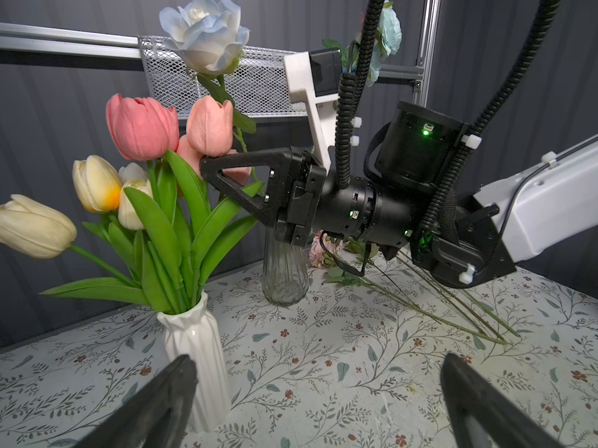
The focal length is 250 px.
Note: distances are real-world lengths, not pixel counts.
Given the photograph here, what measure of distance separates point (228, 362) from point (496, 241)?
16.40 inches

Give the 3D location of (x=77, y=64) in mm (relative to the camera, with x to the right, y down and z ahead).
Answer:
(-360, -244, 436)

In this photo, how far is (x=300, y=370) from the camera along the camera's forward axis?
16.01 inches

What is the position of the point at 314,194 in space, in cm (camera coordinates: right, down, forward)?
(1.3, -2.1, 19.6)

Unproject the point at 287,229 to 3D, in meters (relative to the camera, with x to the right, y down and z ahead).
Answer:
(-0.009, 0.004, 0.210)

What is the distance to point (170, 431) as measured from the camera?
84 millimetres

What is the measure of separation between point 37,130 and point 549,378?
0.893 meters

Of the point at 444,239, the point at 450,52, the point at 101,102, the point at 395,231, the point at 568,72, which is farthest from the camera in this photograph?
the point at 450,52

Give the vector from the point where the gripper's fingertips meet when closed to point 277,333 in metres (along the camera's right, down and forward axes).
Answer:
(-0.045, 0.143, 0.379)

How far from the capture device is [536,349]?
40.5 centimetres

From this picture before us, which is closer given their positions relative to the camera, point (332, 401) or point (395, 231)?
point (395, 231)

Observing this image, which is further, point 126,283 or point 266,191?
point 126,283

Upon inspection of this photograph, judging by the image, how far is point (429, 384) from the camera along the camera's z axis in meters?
0.369

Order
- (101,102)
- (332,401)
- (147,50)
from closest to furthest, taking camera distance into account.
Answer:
1. (332,401)
2. (147,50)
3. (101,102)

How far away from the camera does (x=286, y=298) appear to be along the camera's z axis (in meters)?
0.527

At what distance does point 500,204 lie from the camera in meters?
0.198

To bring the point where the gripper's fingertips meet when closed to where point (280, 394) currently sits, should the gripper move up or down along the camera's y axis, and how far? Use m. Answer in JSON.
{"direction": "down", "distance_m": 0.187}

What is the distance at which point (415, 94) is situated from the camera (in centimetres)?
80.9

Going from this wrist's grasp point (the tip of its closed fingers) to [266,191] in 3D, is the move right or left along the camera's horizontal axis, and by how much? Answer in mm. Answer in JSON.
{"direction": "left", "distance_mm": 34}

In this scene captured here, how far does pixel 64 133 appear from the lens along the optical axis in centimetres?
45.4

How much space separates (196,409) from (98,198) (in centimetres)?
25.9

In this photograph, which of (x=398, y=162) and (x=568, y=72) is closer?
(x=398, y=162)

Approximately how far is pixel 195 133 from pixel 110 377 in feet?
1.365

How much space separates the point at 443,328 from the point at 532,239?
1.074ft

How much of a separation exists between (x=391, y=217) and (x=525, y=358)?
1.308 feet

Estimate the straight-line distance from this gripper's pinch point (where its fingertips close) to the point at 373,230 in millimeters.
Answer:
158

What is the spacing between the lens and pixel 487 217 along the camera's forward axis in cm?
19.7
